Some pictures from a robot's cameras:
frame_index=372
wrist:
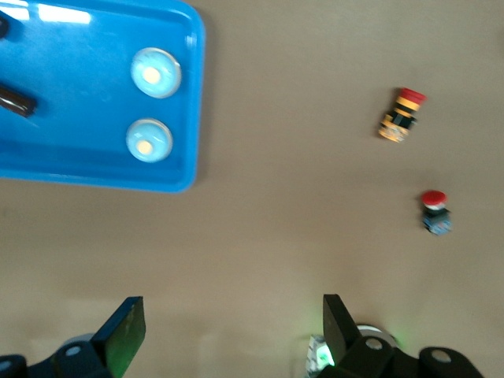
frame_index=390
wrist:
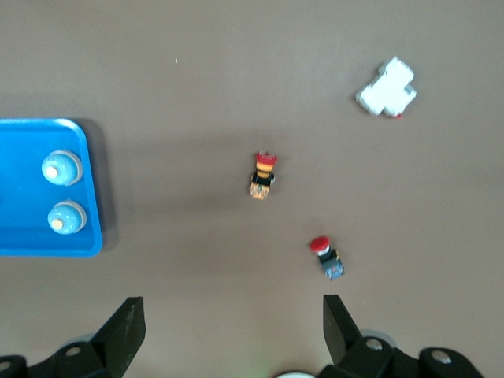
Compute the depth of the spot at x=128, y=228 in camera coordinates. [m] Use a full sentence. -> From the lens, the spot at x=128, y=228 is about 0.603 m away.
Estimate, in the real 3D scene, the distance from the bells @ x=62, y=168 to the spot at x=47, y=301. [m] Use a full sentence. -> distance from the bells @ x=62, y=168 to the spot at x=47, y=301 is roughly 0.335 m
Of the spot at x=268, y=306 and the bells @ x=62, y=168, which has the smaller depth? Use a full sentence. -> Of the two, the spot at x=268, y=306 and the bells @ x=62, y=168, the one nearest the camera is the bells @ x=62, y=168.
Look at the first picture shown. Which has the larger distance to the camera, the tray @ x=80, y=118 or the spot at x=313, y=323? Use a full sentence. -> Between the tray @ x=80, y=118 and the spot at x=313, y=323, the greater distance from the camera belongs to the spot at x=313, y=323.
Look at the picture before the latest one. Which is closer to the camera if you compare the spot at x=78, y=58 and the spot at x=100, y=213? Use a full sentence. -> In the comparison between the spot at x=78, y=58 and the spot at x=100, y=213, the closer to the camera is the spot at x=78, y=58.
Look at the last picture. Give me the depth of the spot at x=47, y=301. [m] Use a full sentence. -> The spot at x=47, y=301 is at a depth of 0.665 m.
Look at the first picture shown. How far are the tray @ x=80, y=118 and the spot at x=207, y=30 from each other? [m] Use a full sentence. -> A string stretched from the tray @ x=80, y=118 to the spot at x=207, y=30 would measure 0.228 m.
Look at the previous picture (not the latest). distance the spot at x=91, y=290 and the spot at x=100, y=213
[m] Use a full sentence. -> A string stretched from the spot at x=91, y=290 to the spot at x=100, y=213 would measure 0.179 m.
